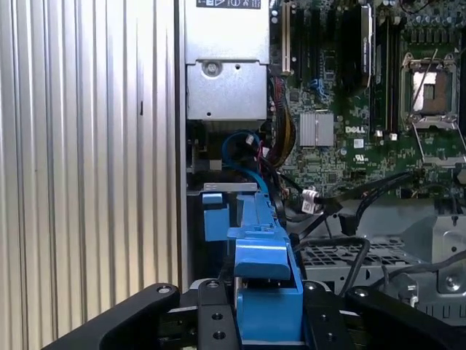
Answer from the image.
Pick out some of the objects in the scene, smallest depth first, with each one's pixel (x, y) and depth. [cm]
silver metal power supply: [227, 51]; 22.1 cm
black cable: [393, 183]; 24.1 cm
black cable: [386, 281]; 25.4 cm
black cable: [419, 268]; 27.0 cm
blue cable: [262, 184]; 28.2 cm
black cable: [274, 194]; 28.8 cm
black cable: [270, 168]; 29.7 cm
blue cable: [317, 84]; 35.9 cm
black cable: [322, 217]; 36.3 cm
black cable: [370, 187]; 37.3 cm
black cable: [298, 218]; 37.4 cm
cpu processor: [429, 92]; 37.8 cm
green motherboard: [375, 137]; 37.8 cm

